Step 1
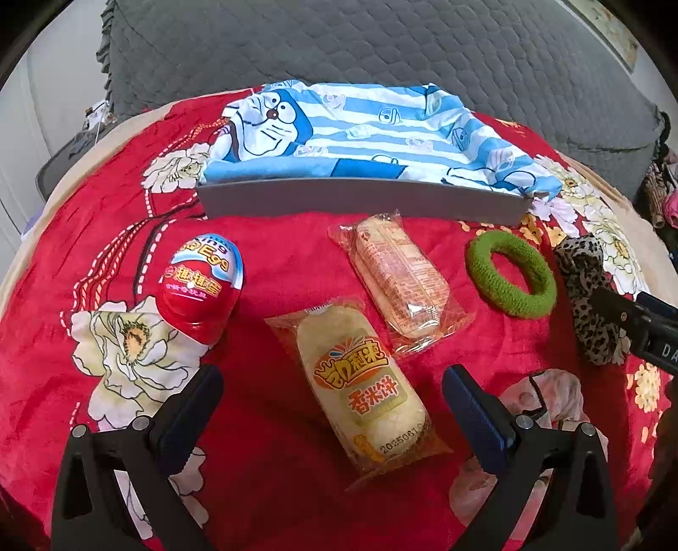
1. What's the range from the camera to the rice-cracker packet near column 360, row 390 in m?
0.106 meters
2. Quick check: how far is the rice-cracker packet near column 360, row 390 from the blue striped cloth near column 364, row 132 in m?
0.305 meters
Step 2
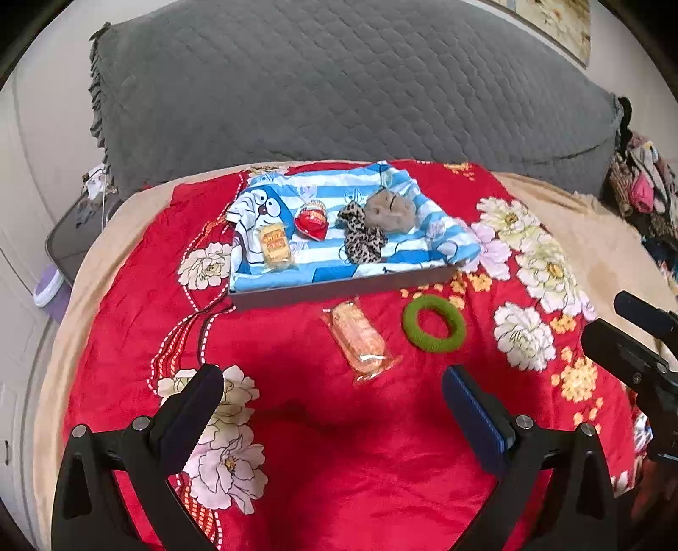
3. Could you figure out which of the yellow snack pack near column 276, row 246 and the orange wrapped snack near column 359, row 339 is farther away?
The yellow snack pack
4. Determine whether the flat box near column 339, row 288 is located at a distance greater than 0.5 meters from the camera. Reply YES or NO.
NO
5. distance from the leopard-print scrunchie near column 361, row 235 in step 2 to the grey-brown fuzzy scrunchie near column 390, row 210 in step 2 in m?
0.062 meters
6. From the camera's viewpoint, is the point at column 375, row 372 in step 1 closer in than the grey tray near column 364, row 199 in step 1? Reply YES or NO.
YES
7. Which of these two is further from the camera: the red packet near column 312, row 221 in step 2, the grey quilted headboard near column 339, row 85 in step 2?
The grey quilted headboard
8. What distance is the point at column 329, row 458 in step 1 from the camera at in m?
0.107 meters
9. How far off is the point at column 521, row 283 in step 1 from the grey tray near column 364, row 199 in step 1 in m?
0.142 meters
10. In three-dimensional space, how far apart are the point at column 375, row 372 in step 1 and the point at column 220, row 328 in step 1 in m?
0.091 meters
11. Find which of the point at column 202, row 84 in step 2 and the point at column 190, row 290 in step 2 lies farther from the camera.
The point at column 202, row 84 in step 2
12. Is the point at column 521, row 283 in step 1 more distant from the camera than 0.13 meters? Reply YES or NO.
YES
